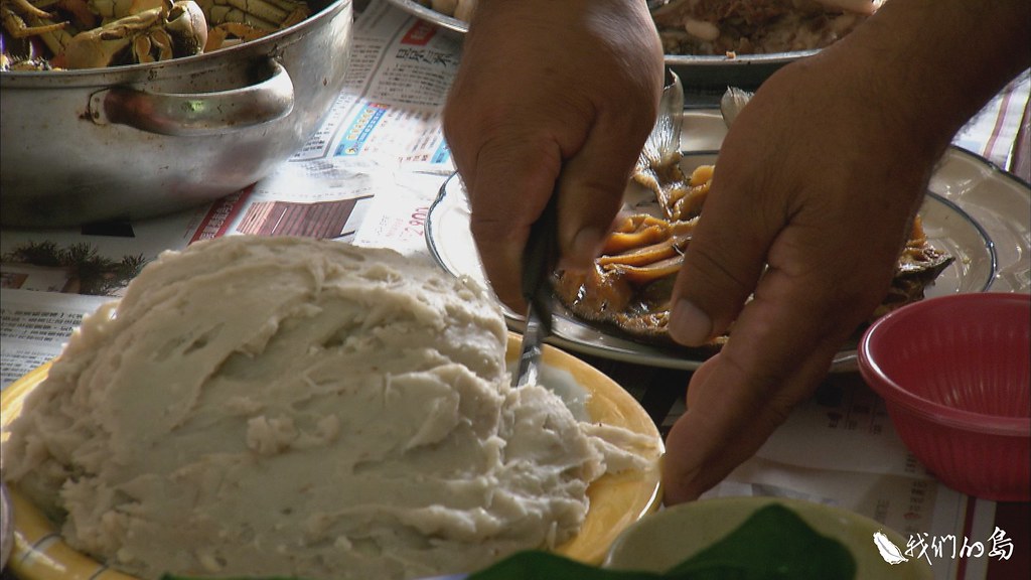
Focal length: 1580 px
- What is the distance between the camera and the cooked food on plate at 670,232 in mm? Reply in plain English.
- Roughly 751 millimetres.
- What is the distance between the camera and the pot handle in mm? Reply in plain English.
- Roughly 710 millimetres.
- What is the distance between the camera and the knife at 538,290 in mm? Reply in plain English.
- Roughly 599 millimetres.
- What is the distance between the camera and the point at 747,197 in mm? Reply in plain English.
- Roughly 515 millimetres.
- What is the distance between the camera and the point at 27,134 in mm? Reply in plain English.
- Roughly 710 millimetres.
- What is the distance between the camera and the point at 897,137 in mm? Reply in plain English.
- Roughly 514 millimetres.
- Work out how far the point at 340,329 is from the camera's viewpoint. [mm] Reply in plain English.
- Maybe 526 millimetres.
- For the log: distance between the knife at 538,290 and the point at 340,329 in mm? Reply in plain English.
- The distance is about 100 millimetres.
